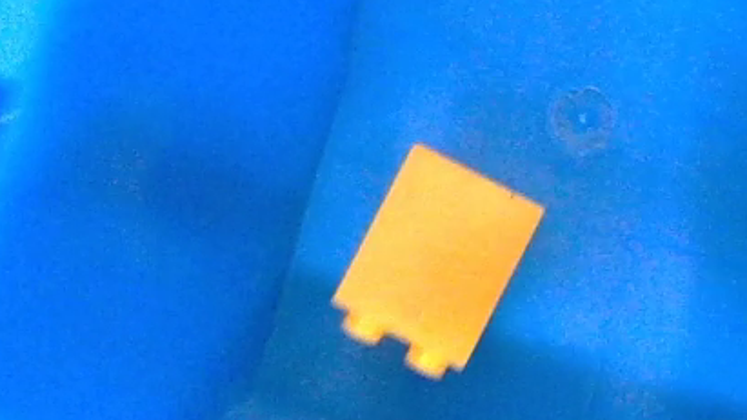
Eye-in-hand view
### Point to the orange brick, then give the depth in cm. Return JSON.
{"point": [437, 257], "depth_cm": 14.9}

